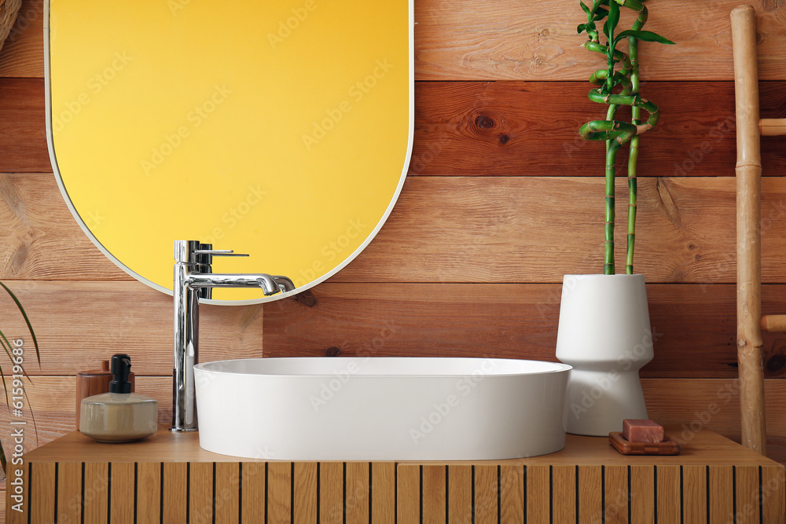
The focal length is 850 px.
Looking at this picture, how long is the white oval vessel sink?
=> 0.50 m
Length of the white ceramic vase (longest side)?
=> 0.25 m
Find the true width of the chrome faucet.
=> 0.19 m
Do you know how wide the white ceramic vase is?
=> 0.15 m
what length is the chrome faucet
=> 0.30 m
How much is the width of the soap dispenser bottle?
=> 0.12 m
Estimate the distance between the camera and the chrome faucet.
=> 1.39 m
